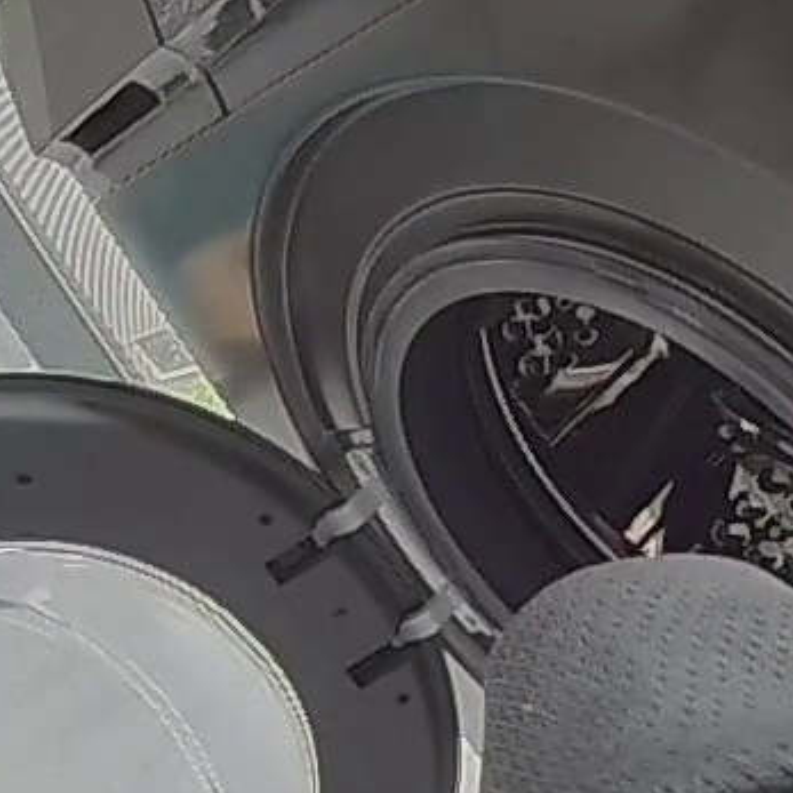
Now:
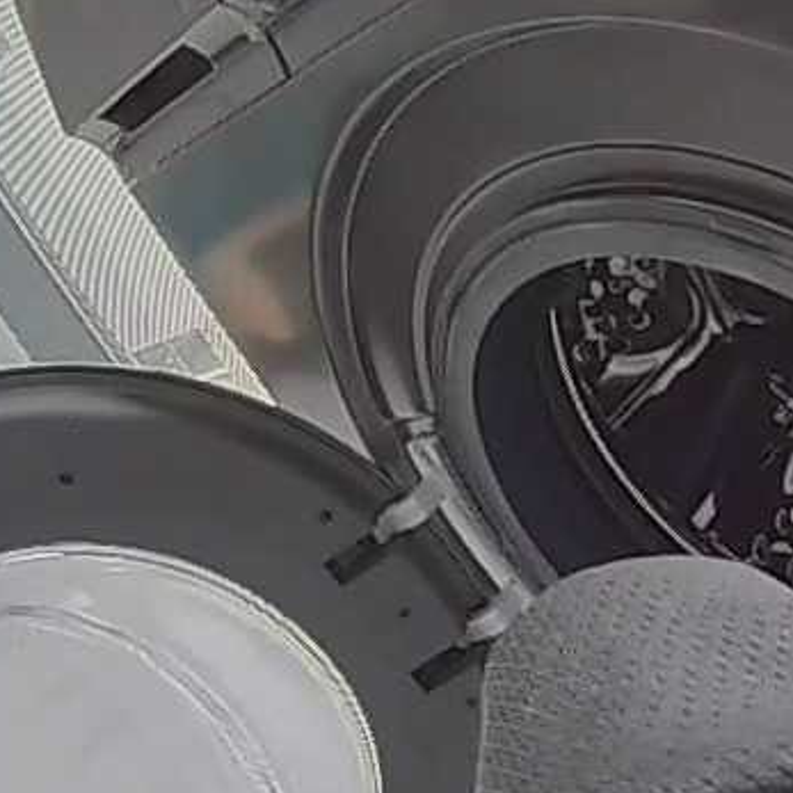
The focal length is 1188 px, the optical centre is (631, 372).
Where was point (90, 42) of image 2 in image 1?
[54, 67]
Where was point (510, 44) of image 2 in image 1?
[413, 96]
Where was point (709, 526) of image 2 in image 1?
[646, 539]
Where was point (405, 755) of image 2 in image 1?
[342, 747]
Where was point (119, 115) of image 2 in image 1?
[81, 139]
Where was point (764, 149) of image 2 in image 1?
[636, 201]
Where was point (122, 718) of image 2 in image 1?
[72, 704]
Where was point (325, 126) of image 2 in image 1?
[263, 160]
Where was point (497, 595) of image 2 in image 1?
[431, 598]
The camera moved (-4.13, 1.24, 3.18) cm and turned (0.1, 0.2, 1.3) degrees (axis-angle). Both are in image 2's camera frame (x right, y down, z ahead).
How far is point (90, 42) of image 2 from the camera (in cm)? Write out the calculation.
Same point in image 1: (54, 67)
Lens distortion: too large to triangulate
Depth ≈ 52.1 cm
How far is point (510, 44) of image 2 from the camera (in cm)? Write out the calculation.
Same point in image 1: (413, 96)
Lens distortion: small
Corrected for the turn = (413, 96) rotated by (-0.1, -0.2, -1.3) degrees = (403, 103)
Disparity in x = 403 - 510 = -107 px
Pixels from centre = 403 - 631 = -228 px
Depth = (focal length * move right - pixels from centre * move ahead) / disparity = (1188 * (-4.13) - (-228) * 3.18) / (-107) = (-4906.44 - (-725.04)) / (-107) = -4181.4 / (-107) = 39.1 cm
